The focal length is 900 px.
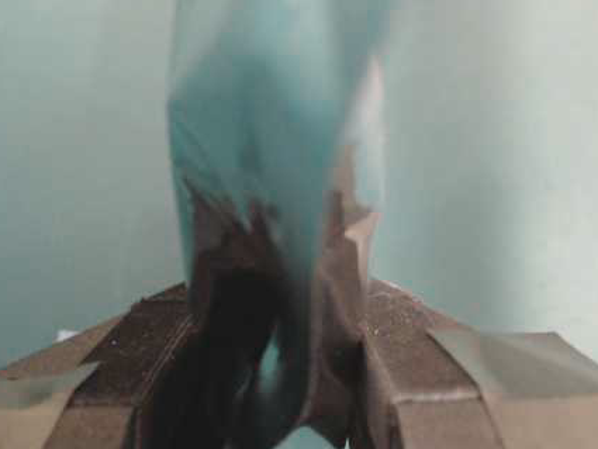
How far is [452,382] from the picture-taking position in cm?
9.1

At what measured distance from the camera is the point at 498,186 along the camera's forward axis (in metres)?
0.233

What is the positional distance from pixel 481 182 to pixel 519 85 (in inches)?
1.31

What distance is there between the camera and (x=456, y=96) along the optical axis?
24.4cm

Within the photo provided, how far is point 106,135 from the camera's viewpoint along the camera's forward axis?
231 mm

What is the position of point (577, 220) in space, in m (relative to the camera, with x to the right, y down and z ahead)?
(0.072, -0.001, 0.230)

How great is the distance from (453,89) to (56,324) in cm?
12.1

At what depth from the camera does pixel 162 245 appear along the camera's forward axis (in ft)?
0.720

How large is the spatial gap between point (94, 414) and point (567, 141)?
0.184 m

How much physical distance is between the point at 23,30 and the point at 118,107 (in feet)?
0.117

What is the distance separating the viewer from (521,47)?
0.829 feet

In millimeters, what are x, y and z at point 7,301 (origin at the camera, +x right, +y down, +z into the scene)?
(-68, 18, 210)

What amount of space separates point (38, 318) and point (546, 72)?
0.150m

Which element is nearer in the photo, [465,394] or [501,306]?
[465,394]

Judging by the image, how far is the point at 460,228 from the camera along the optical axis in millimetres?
227

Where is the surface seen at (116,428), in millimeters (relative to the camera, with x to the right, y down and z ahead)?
(-17, 19, 84)

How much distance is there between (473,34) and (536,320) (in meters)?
0.085

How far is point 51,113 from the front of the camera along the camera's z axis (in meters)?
0.233

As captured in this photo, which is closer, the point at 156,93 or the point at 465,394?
the point at 465,394

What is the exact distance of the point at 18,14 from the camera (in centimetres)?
24.5

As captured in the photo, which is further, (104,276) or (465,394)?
(104,276)
